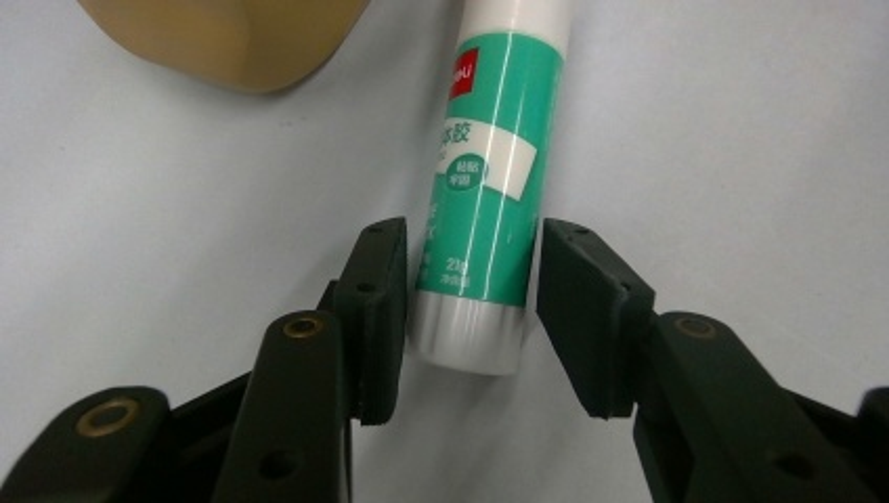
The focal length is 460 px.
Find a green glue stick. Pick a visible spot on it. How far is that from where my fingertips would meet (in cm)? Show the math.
Where the fingertips would meet: at (483, 282), depth ≈ 11.4 cm
Green glue stick: at (468, 315), depth ≈ 9.0 cm
Ahead = object depth − fingertip depth = 9.0 − 11.4 = -2.4 cm
Right of the fingertips ≈ -0.5 cm
Down from the fingertips ≈ 0.5 cm
Total distance = √(ahead² + right² + down²) = √((-2.4)² + (-0.5)² + 0.5²) = 2.5 cm
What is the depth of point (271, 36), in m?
0.091
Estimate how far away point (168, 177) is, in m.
0.113
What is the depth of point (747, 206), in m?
0.121
